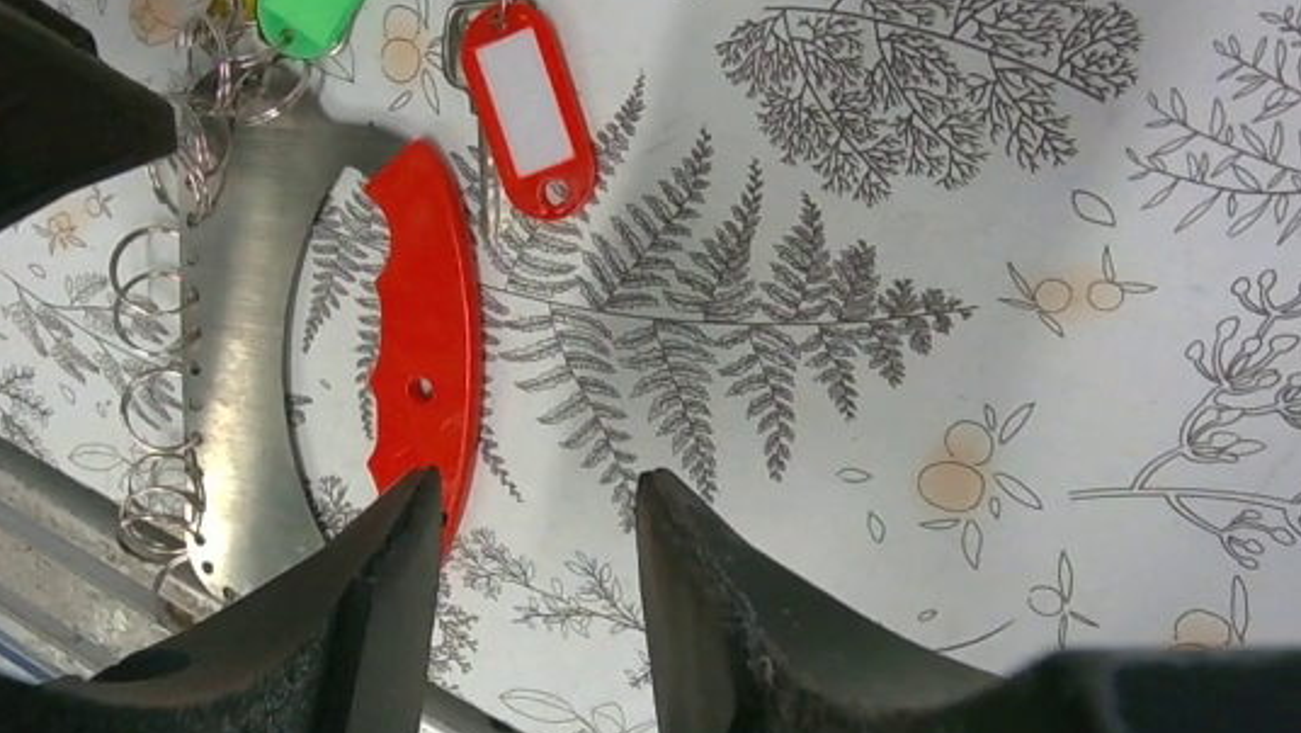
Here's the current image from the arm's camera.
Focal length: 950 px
**Can I get the width of the red-tagged key (m)? Tell me briefly.**
0.022 m wide.

**how far away is the red-tagged key from the camera in this shot
[m] Tell me briefly.**
Estimated at 0.210 m.

**Report the longest visible dimension of the red-tagged key. [m] Tell me briefly.**
About 0.048 m.

